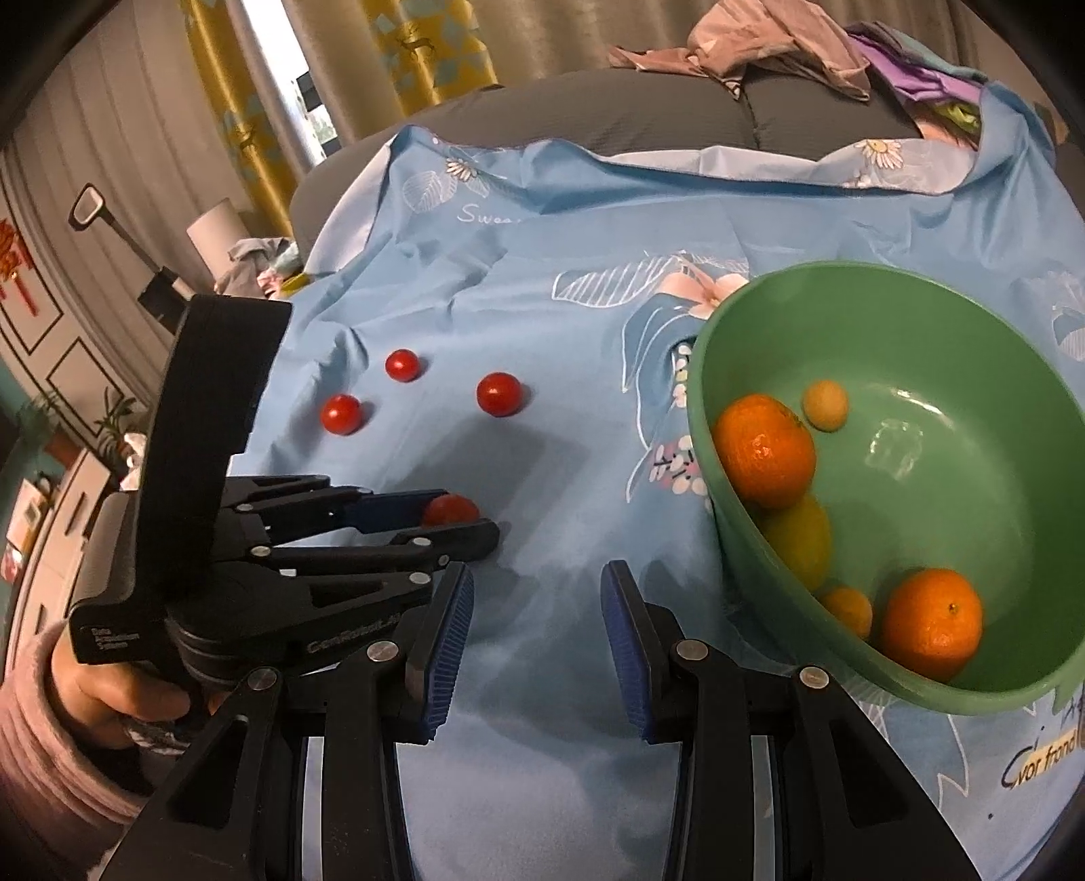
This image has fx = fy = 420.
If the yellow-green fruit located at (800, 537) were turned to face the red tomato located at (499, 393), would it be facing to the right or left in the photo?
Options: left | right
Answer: left
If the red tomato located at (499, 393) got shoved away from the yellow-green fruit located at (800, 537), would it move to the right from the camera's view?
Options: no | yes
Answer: no
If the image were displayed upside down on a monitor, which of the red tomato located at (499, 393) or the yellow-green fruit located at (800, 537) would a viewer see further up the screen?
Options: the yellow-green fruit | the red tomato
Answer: the yellow-green fruit
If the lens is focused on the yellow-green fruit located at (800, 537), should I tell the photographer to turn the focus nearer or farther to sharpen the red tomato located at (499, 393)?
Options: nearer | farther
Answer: farther
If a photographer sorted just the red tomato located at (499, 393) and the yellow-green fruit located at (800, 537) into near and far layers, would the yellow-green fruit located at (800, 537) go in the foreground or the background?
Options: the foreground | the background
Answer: the foreground
